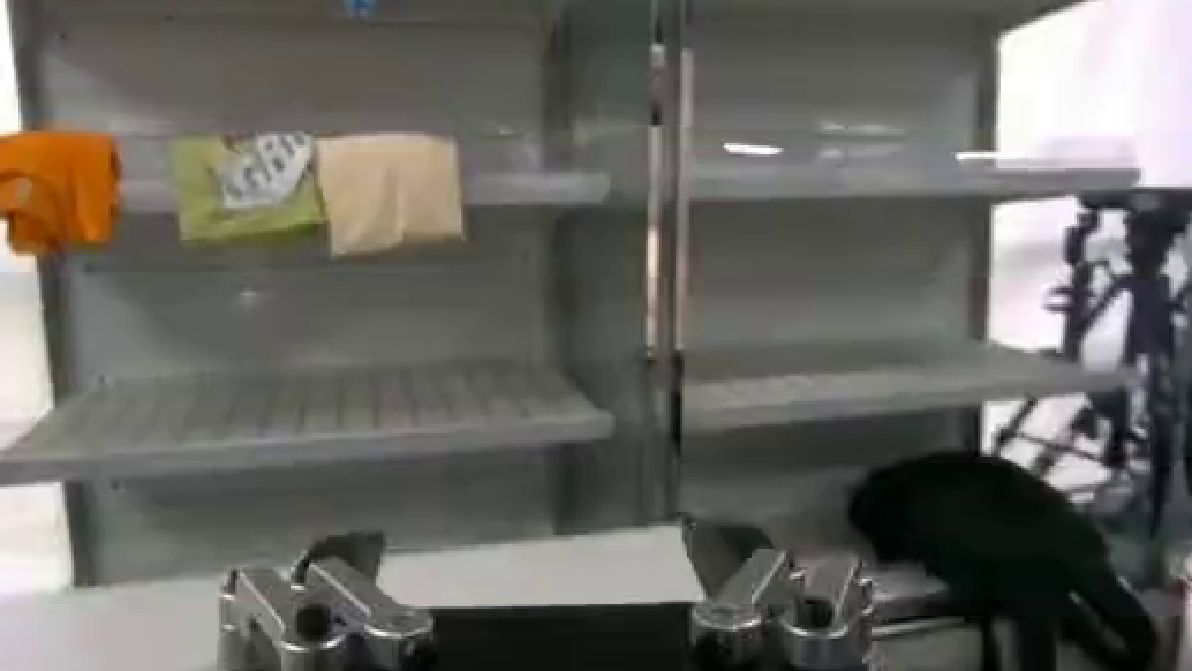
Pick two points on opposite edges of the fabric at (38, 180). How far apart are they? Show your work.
Actual size: about 15.3 cm
Endpoints: (38, 132), (38, 252)
Apparent size = 252 - 132 = 120 px
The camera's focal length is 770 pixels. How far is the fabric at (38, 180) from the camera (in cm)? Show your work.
Depth = focal length * actual size / apparent size = 770 * 15.3 / 120 = 98.2 cm
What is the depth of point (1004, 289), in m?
1.769
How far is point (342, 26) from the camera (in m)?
1.389
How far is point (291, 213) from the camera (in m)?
1.036
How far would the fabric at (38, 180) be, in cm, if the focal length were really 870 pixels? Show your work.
Depth = focal length * actual size / apparent size = 870 * 15.3 / 120 = 110.9 cm
